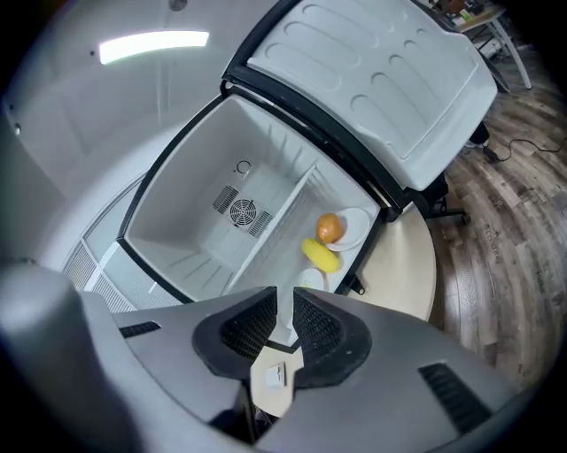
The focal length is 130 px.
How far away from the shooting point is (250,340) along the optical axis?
2.75 inches

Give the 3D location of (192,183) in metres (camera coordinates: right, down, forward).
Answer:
(-0.231, -0.100, 0.286)

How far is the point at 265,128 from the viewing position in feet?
0.82

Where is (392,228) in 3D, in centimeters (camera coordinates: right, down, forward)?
(24.4, 1.2, 25.8)

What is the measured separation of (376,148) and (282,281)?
42.5cm

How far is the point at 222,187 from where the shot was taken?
1.285 ft

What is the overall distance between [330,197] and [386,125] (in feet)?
0.72

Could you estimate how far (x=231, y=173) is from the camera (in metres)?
0.40

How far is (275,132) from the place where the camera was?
9.62 inches

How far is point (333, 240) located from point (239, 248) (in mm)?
277

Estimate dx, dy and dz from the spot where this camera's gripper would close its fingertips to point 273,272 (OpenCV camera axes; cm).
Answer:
(-3.2, 10.5, 31.1)

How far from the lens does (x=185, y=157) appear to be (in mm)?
212

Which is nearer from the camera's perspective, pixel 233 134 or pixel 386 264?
pixel 386 264

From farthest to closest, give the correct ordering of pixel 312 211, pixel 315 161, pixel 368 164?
pixel 312 211, pixel 315 161, pixel 368 164

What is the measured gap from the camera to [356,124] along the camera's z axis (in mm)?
171

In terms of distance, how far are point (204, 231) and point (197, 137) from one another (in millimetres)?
273

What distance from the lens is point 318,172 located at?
0.29 meters

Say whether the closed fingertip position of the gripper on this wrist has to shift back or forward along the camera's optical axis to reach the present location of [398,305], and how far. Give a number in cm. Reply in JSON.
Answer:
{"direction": "forward", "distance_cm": 4.7}

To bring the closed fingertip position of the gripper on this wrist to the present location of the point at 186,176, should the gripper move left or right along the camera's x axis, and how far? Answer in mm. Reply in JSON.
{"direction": "left", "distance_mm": 214}

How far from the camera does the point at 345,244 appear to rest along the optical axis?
0.28 m

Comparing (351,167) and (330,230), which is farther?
(330,230)

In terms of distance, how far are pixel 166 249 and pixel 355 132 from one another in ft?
1.47

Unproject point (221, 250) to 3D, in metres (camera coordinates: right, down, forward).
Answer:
(-0.198, 0.085, 0.389)

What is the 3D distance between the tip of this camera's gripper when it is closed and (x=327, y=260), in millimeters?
197

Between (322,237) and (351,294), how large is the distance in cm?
14.3

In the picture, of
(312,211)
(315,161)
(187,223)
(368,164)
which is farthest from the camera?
(312,211)

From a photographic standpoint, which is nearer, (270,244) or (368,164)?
(368,164)
